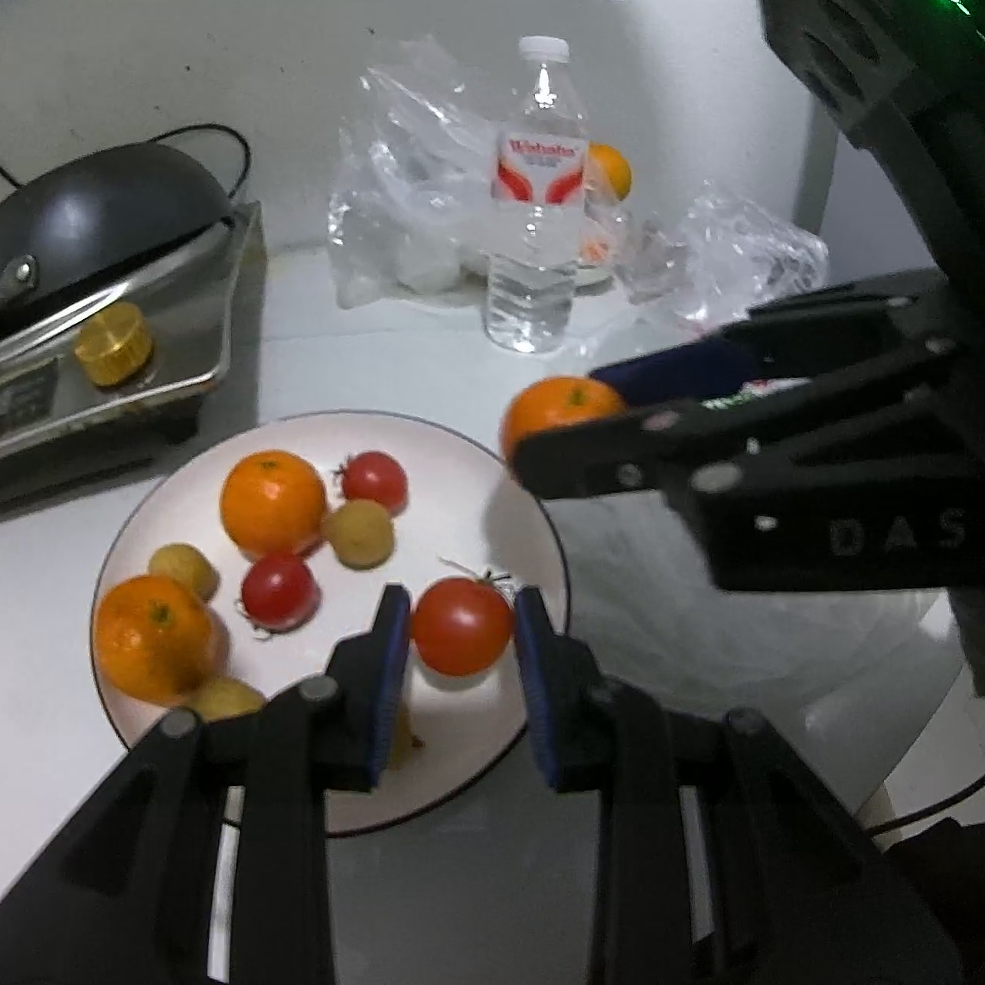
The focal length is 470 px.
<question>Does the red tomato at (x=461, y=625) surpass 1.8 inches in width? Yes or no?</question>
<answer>No.</answer>
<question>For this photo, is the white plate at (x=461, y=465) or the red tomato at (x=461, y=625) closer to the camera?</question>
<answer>red tomato</answer>
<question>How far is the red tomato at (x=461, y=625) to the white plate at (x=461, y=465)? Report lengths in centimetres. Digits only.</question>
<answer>9.5</answer>
